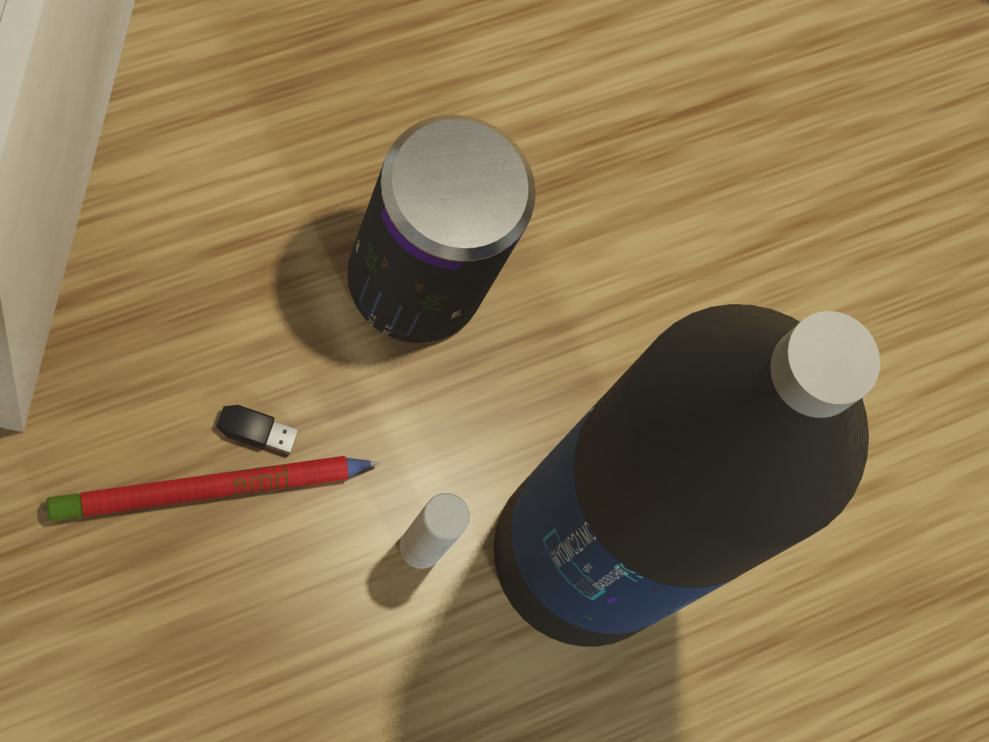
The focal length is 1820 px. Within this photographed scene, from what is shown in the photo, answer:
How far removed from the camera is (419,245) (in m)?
0.750

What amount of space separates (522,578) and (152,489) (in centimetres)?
16.9

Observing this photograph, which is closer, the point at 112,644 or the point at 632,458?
the point at 632,458

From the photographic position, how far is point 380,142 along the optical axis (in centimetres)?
89.0

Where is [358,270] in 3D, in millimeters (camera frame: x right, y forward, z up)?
(-62, 832, 46)

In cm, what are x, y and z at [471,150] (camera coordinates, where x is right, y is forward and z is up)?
(-1.0, 76.4, 9.3)

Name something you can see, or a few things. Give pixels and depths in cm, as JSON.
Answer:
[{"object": "pen", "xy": [203, 487], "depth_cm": 81.2}, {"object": "USB stick", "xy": [255, 429], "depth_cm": 82.8}]

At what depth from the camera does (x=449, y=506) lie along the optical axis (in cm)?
77.2

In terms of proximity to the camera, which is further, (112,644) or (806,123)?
(806,123)

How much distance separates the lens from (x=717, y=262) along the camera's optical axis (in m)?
0.908

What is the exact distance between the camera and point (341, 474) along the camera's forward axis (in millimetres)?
828

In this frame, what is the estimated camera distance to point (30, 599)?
794mm

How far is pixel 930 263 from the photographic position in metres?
0.932

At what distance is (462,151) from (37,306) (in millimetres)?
189

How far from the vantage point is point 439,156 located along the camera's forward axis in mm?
760

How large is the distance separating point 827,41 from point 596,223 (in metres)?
0.170

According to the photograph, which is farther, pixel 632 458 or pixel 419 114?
pixel 419 114

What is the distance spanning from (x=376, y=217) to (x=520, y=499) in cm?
13.9
